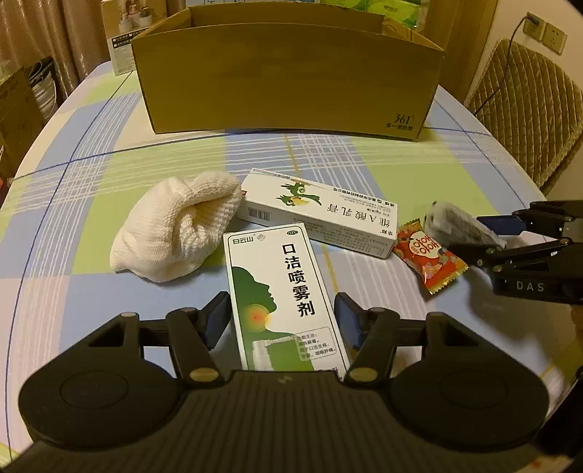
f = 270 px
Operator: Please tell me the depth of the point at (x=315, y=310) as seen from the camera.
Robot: 13.4 cm
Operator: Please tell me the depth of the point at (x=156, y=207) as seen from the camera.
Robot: 15.5 cm
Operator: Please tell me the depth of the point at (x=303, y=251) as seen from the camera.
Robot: 15.6 cm
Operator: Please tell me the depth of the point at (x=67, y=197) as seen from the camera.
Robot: 23.0 cm
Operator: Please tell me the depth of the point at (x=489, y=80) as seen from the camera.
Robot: 60.3 cm
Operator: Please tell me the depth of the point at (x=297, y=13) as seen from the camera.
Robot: 32.9 cm
